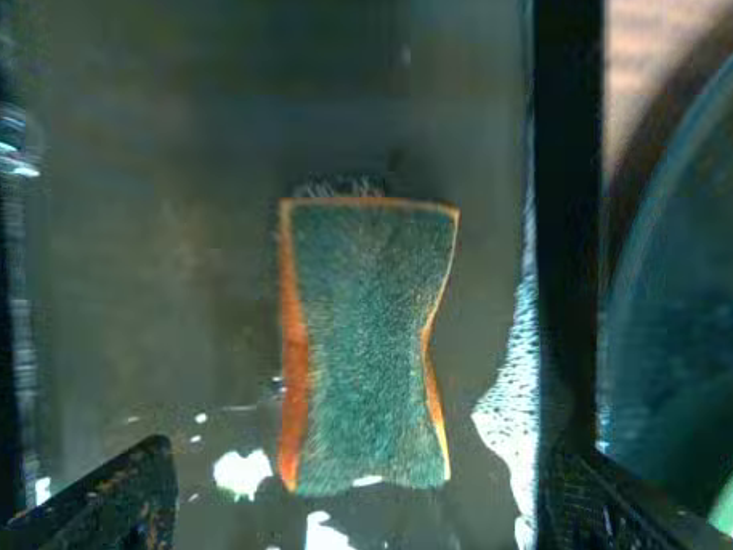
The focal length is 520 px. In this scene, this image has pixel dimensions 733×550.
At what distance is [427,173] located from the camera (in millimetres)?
183

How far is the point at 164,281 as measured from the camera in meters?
0.173

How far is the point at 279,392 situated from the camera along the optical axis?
0.181 metres

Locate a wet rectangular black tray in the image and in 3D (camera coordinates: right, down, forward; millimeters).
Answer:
(167,233), at (-66, -14, 172)

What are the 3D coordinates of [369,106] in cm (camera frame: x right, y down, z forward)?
(0.1, -5.8, 17.9)

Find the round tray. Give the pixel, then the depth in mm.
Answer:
[695, 313], 200 mm

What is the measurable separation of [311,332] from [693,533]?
4.28 inches

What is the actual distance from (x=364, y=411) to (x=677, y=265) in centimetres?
13.3

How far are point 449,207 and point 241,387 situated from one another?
0.096 meters

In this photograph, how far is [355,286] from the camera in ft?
0.509

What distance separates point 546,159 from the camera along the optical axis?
188 millimetres

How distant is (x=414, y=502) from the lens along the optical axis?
0.620 feet

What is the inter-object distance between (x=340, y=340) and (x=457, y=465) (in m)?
0.074

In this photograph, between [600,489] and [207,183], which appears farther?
[207,183]

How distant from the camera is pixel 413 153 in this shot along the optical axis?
0.182 m

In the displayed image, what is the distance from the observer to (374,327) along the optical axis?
0.157 meters

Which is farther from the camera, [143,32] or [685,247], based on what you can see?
[685,247]

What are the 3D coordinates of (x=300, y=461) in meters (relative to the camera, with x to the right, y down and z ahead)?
(-0.020, 0.057, 0.158)

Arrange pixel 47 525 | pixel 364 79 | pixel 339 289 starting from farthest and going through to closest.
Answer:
pixel 364 79 → pixel 339 289 → pixel 47 525
